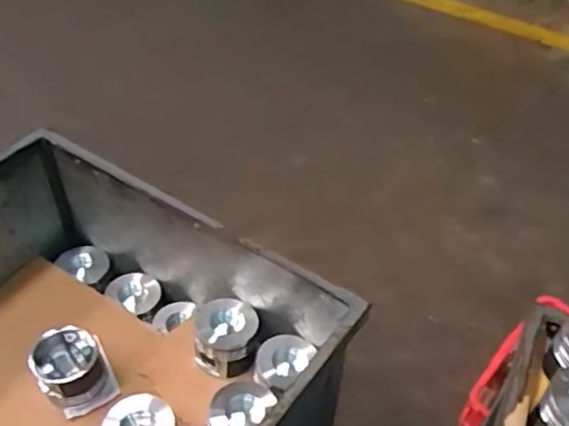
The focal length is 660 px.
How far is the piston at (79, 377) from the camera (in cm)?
117.3
